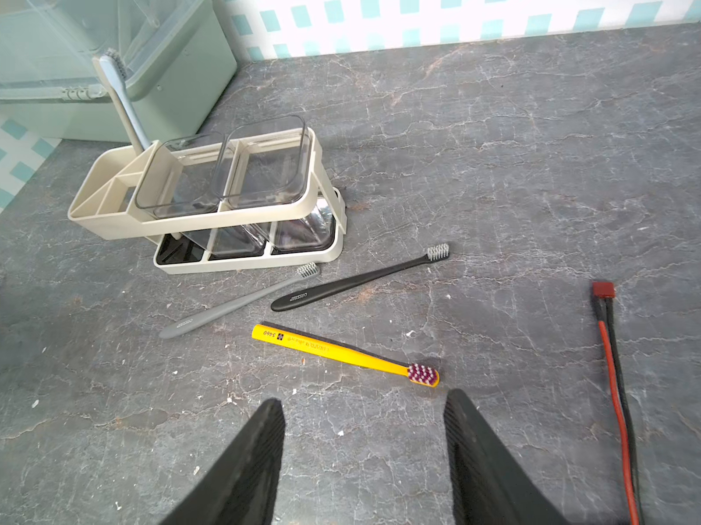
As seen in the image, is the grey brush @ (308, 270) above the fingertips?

Yes

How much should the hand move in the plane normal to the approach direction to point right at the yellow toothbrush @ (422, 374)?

Right: 4.9 cm and down: 9.5 cm

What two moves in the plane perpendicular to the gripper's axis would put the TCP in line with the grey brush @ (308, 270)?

Left: 5.4 cm and down: 6.2 cm

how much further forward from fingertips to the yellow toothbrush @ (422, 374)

Approximately 10.6 cm

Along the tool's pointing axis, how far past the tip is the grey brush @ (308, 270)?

Approximately 20.2 cm

